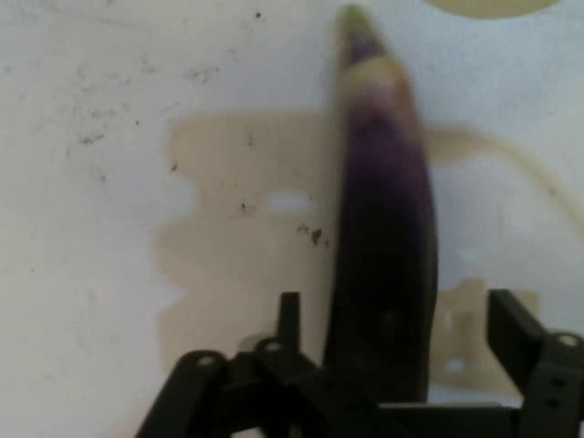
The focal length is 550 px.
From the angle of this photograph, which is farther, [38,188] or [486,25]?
[38,188]

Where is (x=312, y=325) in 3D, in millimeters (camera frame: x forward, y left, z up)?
(228, -8, -44)

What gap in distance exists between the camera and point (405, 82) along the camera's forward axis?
20.2 cm

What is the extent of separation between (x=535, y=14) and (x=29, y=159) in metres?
0.198

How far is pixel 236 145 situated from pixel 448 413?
137mm

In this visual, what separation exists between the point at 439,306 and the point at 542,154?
0.225 ft

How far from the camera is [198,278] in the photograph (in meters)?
0.228

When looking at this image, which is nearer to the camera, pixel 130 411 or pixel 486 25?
pixel 486 25

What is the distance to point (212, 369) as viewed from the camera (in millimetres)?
125

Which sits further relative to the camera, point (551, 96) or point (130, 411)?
point (130, 411)

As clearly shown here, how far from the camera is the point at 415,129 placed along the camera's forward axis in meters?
0.204

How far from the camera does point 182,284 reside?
0.754 feet

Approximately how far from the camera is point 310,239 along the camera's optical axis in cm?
21.9

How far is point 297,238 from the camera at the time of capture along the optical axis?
0.220 m

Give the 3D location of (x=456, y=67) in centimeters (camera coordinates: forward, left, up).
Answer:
(19.9, -5.9, 5.4)

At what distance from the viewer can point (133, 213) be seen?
0.225m

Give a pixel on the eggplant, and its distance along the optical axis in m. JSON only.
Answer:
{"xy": [383, 228], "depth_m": 0.205}

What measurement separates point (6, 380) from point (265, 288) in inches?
5.01
